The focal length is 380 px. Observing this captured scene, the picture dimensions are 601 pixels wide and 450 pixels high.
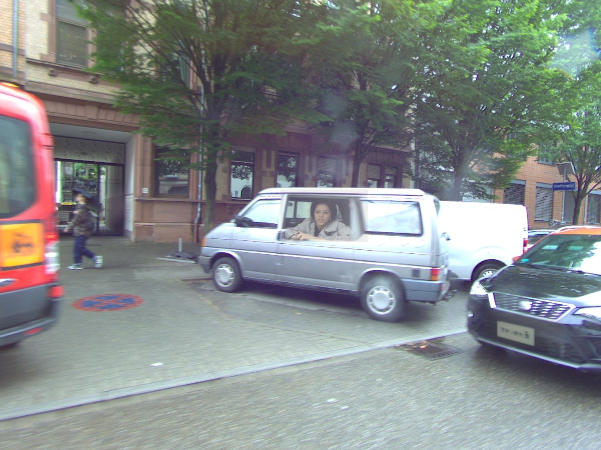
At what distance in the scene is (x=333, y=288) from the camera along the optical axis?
610 cm

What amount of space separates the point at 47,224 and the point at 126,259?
642 cm

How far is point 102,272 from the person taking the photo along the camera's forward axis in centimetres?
773

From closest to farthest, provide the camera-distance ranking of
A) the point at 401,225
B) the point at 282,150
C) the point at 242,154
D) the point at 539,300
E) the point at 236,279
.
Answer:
the point at 539,300 < the point at 401,225 < the point at 236,279 < the point at 282,150 < the point at 242,154

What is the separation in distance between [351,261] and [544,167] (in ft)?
86.4

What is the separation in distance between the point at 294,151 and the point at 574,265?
38.3ft

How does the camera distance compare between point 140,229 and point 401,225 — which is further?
point 140,229

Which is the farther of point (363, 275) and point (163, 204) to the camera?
point (163, 204)

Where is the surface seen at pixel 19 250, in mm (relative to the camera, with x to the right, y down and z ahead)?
(-2404, 208, 3144)

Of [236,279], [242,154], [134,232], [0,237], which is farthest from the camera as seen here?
[242,154]

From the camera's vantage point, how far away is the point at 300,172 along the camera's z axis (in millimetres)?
15880

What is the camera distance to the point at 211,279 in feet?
23.3

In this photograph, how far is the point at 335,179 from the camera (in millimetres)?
16968

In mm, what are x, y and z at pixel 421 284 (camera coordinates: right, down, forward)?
(1734, 828, 5476)

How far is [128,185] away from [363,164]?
10246 millimetres

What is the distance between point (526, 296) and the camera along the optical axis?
3848 mm

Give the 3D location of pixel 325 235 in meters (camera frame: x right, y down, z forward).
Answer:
(0.39, 0.16, 6.08)

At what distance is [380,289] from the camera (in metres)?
5.75

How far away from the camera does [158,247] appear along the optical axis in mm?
11293

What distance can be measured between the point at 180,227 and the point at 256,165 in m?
3.80

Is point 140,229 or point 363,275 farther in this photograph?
point 140,229

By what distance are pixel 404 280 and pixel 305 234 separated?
172 cm

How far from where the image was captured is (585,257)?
5.57 metres
